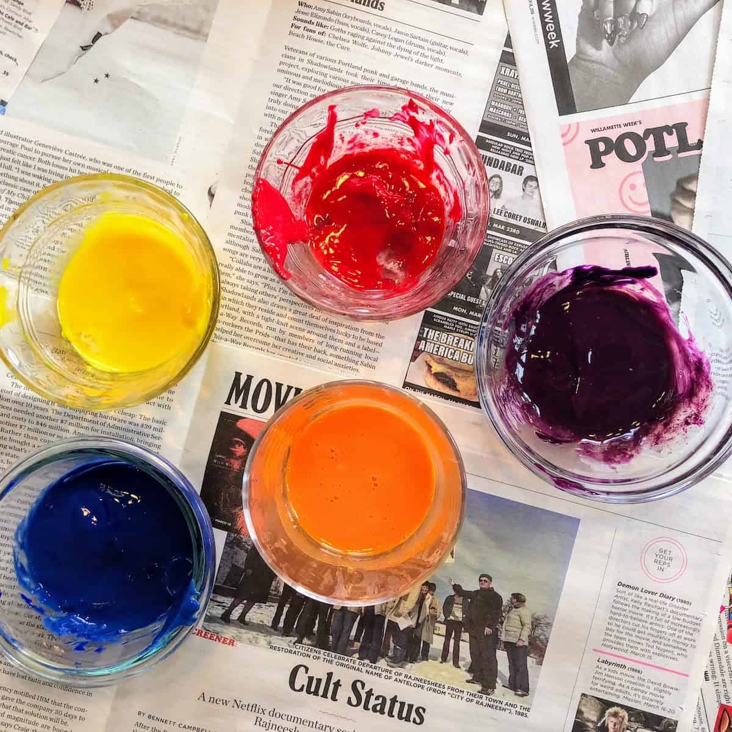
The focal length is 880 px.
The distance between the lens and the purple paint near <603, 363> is 32.5 cm.
